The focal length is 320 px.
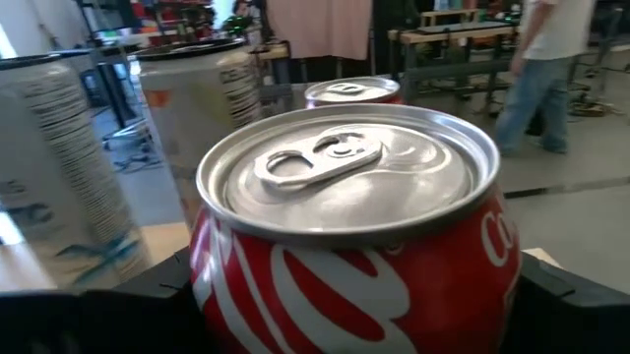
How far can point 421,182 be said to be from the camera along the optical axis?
0.063 meters

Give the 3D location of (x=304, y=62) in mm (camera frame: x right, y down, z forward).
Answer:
(-240, -1696, 4752)

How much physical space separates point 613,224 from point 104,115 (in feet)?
17.144

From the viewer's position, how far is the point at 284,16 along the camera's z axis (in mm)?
4289

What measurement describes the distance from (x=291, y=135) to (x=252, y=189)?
25mm

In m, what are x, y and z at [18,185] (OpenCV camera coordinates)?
(-0.158, 0.005, 0.165)

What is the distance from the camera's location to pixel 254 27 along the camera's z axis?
10.036 ft

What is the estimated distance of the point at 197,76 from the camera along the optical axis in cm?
14.0

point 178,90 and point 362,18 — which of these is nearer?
point 178,90

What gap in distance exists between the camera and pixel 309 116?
0.093 metres

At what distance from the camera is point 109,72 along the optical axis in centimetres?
331.1

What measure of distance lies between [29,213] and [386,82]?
0.216 metres

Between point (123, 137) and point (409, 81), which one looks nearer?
point (409, 81)

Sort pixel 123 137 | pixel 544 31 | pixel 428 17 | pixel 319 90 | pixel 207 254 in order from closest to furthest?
pixel 207 254 < pixel 319 90 < pixel 544 31 < pixel 428 17 < pixel 123 137

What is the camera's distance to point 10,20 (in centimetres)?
396.7

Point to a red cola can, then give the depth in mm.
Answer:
(344, 236), 50 mm

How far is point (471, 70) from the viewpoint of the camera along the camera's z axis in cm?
304.6

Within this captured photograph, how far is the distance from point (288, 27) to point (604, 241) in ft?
13.421
